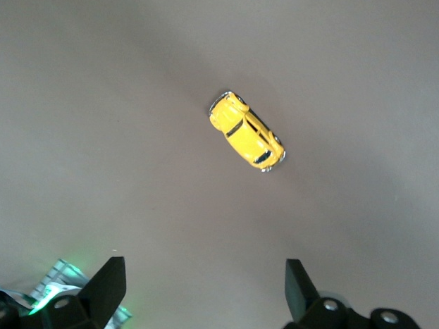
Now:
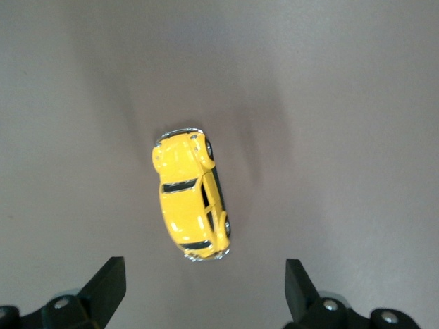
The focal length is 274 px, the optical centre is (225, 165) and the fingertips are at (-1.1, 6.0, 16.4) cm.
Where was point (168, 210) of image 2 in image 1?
[237, 147]
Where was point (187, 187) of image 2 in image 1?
[239, 126]
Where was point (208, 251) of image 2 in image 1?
[272, 159]
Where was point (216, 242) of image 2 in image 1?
[274, 150]
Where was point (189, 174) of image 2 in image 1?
[237, 119]
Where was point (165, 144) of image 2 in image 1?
[214, 111]
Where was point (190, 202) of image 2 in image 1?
[246, 134]
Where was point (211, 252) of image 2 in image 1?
[275, 159]
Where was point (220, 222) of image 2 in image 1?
[270, 137]
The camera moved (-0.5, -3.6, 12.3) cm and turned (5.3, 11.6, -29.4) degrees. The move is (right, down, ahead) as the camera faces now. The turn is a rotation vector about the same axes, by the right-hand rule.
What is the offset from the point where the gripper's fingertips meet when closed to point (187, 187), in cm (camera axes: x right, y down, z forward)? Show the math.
Match in image 1: (239, 126)
Lens distortion: small
With the camera's turn undone = (239, 126) rotated by (-5.3, -11.6, 29.4) degrees = (197, 148)
Disparity in y = 148 - 187 = -39 px
Pixels from centre = 148 - 165 = -17 px
Depth = (focal length * move down - pixels from centre * move ahead) / disparity = (274 * (-3.6) - (-17) * 12.3) / (-39) = (-986.4 - (-209.1)) / (-39) = -777.3 / (-39) = 19.9 cm
Right of the camera = (x - centre x) * depth / focal length = (187 - 225) * 19.9 / 274 = -2.8 cm
Down from the camera = (y - centre y) * depth / focal length = (187 - 165) * 19.9 / 274 = 1.6 cm
Offset = (right, down, depth) - fingertips = (-2.8, 1.6, 19.9) - (-1.1, 6.0, 16.4) = (-1.7, -4.4, 3.5) cm
Between the fingers? no
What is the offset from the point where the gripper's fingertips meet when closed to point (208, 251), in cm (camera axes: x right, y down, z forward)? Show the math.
Match in image 1: (272, 159)
Lens distortion: small
With the camera's turn undone = (272, 159) rotated by (-5.3, -11.6, 29.4) degrees = (209, 193)
Disparity in y = 193 - 251 = -58 px
Pixels from centre = 193 - 165 = 28 px
Depth = (focal length * move down - pixels from centre * move ahead) / disparity = (274 * (-3.6) - 28 * 12.3) / (-58) = (-986.4 - 344.4) / (-58) = -1330.8 / (-58) = 22.9 cm
Right of the camera = (x - centre x) * depth / focal length = (208 - 225) * 22.9 / 274 = -1.4 cm
Down from the camera = (y - centre y) * depth / focal length = (251 - 165) * 22.9 / 274 = 7.2 cm
Offset = (right, down, depth) - fingertips = (-1.4, 7.2, 22.9) - (-1.1, 6.0, 16.4) = (-0.3, 1.2, 6.5) cm
Between the fingers? no
